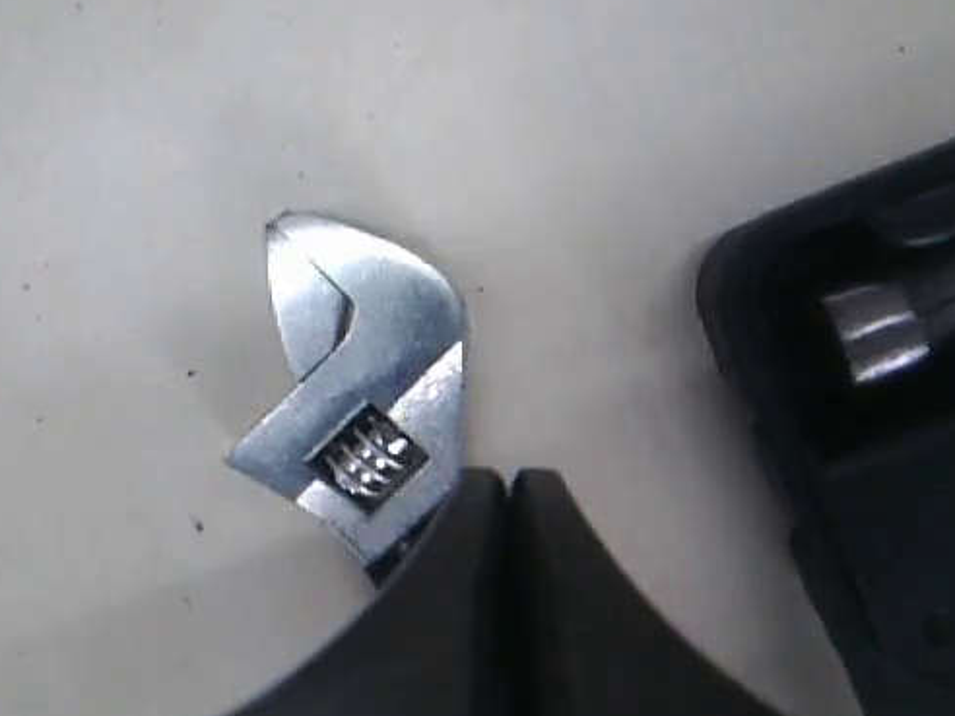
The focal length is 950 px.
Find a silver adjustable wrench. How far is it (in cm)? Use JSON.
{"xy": [356, 383], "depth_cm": 17.7}
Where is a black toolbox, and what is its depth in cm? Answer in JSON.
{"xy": [950, 517], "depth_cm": 15.6}
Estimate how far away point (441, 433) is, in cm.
17.9
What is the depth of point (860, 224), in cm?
15.3
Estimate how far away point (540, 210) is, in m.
0.176
